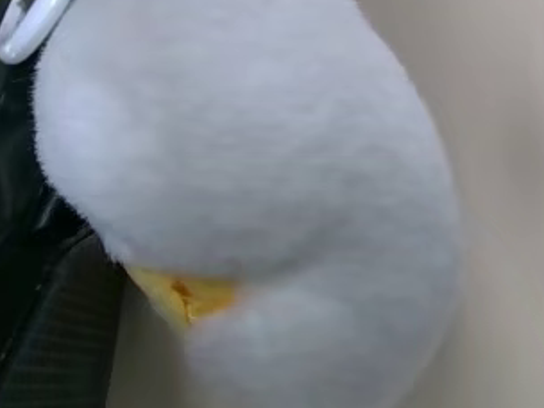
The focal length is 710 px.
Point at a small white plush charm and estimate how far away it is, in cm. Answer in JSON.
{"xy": [233, 129], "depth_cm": 7.2}
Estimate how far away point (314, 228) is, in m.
0.077
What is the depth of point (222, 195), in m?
0.074
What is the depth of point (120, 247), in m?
0.078
